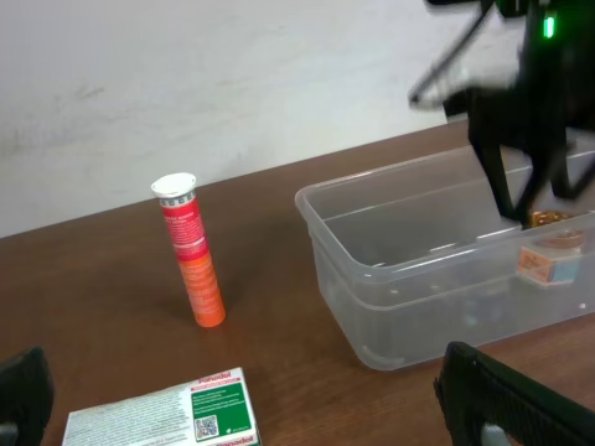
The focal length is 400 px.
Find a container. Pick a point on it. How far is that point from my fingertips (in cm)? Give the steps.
Where the fingertips would meet: at (245, 366), depth ≈ 9.5 cm
Container: at (417, 245), depth ≈ 39.1 cm
Ahead = object depth − fingertip depth = 39.1 − 9.5 = 29.6 cm
Right of the fingertips ≈ 16.4 cm
Down from the fingertips ≈ -1.2 cm
Distance = √(ahead² + right² + down²) = √(29.6² + 16.4² + (-1.2)²) = 33.9 cm
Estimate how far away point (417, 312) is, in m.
0.257
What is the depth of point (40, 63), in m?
0.522
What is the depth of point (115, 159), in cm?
59.7
